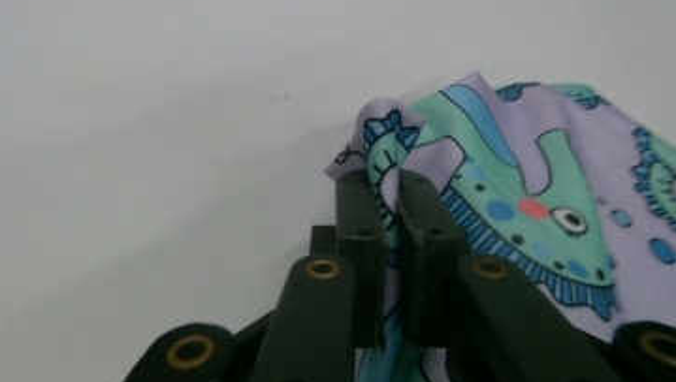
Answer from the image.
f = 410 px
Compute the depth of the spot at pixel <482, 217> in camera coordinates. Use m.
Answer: About 0.136 m.
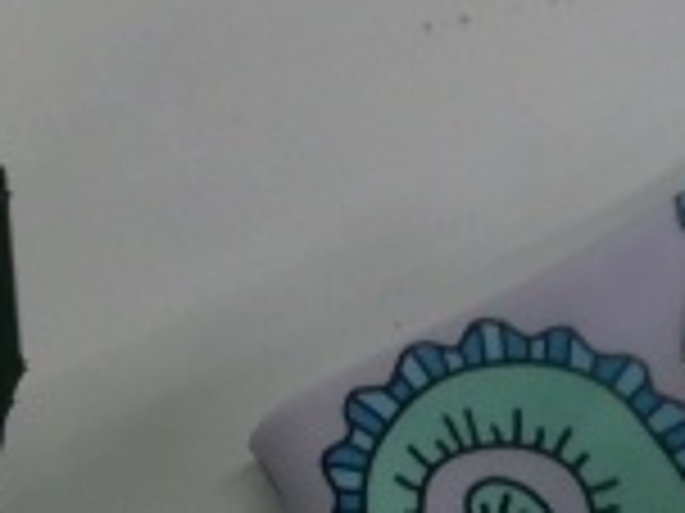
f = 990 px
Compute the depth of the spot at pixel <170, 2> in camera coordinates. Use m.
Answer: About 0.157 m.
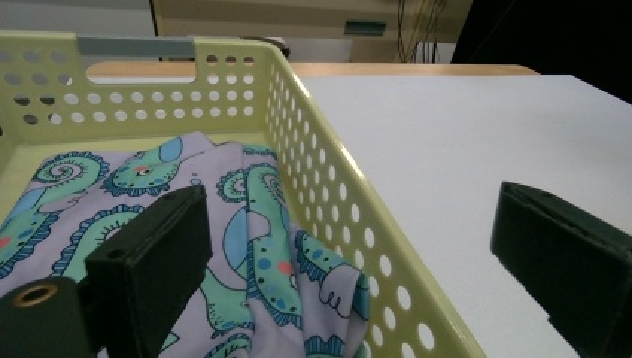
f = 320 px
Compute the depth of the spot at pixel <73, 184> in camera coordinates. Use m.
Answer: About 0.215 m.
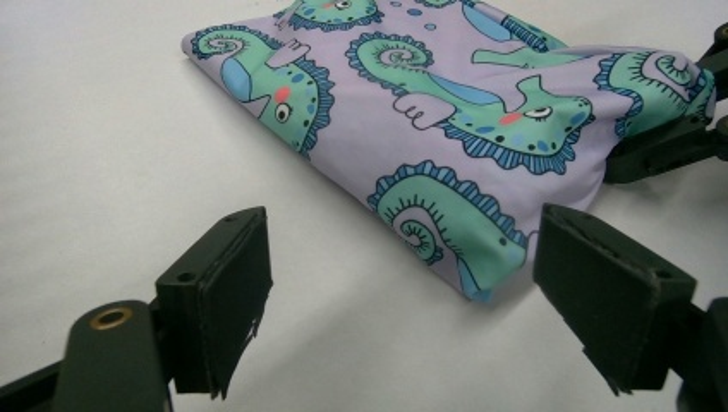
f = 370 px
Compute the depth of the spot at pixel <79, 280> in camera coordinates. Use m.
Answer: About 0.138 m.
